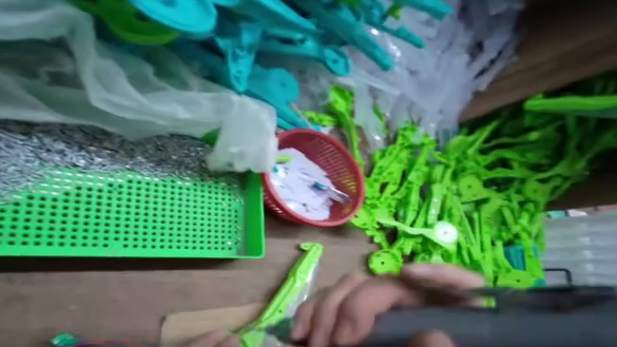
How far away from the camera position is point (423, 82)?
562 millimetres

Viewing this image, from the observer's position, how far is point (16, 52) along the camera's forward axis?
0.720 ft

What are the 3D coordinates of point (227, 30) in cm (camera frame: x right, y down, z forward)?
(-5.5, -11.9, 24.4)

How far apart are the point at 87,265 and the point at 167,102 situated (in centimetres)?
16.6

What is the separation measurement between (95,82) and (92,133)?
6.0 centimetres

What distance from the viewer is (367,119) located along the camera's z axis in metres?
0.52

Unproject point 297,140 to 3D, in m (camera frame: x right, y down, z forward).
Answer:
(-0.014, -0.045, 0.372)

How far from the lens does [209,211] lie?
299 mm

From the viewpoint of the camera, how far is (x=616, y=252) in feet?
2.07

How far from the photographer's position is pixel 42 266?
0.670ft

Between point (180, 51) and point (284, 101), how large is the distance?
11.3 cm

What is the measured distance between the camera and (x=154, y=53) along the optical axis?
274 mm

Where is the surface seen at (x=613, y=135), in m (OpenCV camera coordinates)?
(0.481, -0.070, 0.613)

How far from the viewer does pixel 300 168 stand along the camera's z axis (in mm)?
389

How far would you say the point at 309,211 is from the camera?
36.6cm

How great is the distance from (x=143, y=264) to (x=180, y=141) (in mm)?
145

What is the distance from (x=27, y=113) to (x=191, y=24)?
13.5 cm
